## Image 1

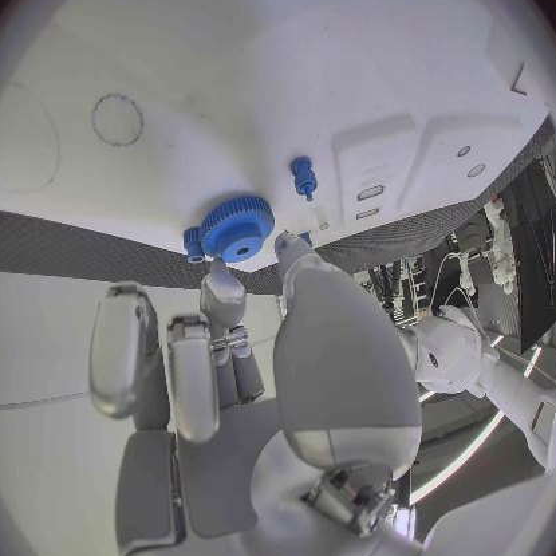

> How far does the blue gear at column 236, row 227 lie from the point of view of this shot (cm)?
about 13.1 cm
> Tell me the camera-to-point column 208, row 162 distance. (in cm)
about 9.0 cm
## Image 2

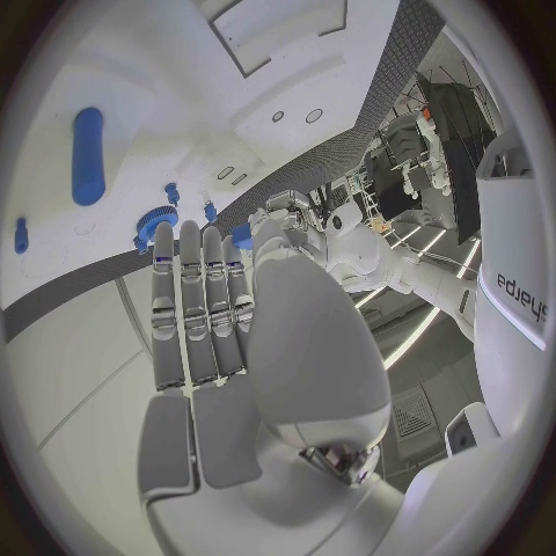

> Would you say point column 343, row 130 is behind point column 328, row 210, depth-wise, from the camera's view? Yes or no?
no
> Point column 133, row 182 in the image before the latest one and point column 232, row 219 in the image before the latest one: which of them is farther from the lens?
point column 232, row 219 in the image before the latest one
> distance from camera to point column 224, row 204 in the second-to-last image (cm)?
about 12.5 cm
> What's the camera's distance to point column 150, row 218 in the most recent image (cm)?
about 15.9 cm
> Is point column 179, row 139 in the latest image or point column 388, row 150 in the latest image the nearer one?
point column 179, row 139 in the latest image
